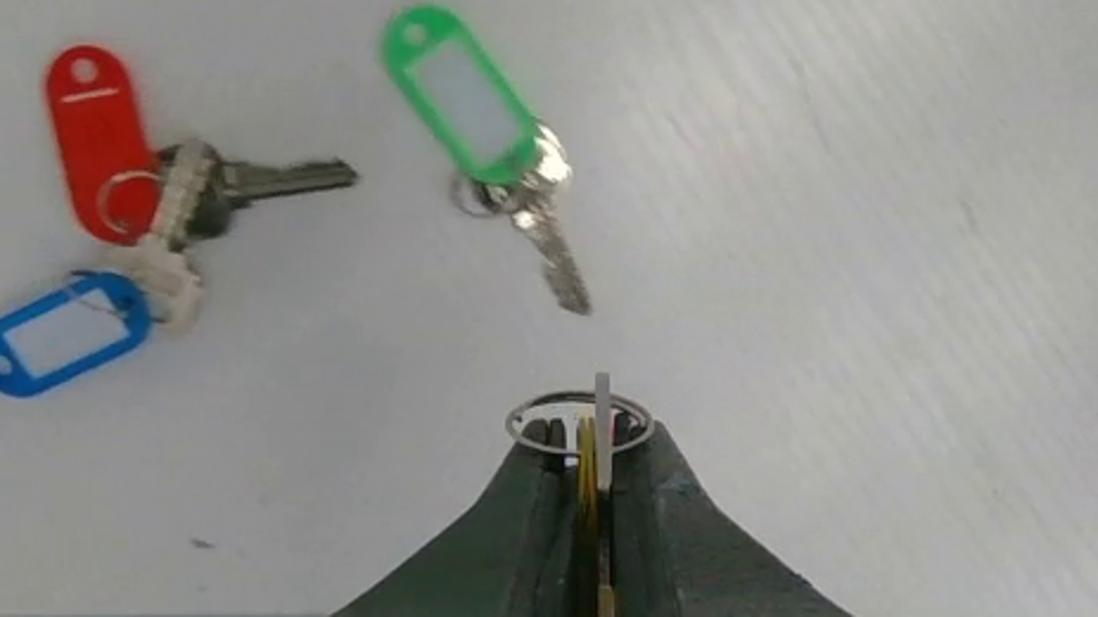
(1) Is it wrong to say the green-tagged key located at (454,86) isn't to the left of the blue-tagged key located at (69,331)?
Solution: No
(2) When passing the green-tagged key located at (454,86) over to the blue-tagged key located at (69,331), does the object travel rightward in the photo?
Solution: No
